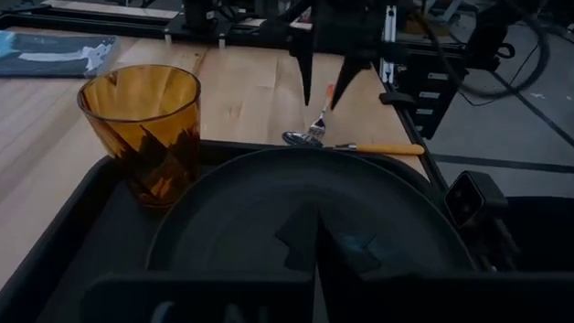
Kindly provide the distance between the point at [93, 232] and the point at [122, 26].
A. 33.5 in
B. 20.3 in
B.
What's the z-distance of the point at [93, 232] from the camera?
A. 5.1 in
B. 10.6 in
B.
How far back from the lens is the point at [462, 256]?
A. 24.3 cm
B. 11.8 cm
A.
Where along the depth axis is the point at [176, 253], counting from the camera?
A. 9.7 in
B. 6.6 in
A.
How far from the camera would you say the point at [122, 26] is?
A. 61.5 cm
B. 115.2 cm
A.
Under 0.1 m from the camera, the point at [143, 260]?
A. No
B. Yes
A.
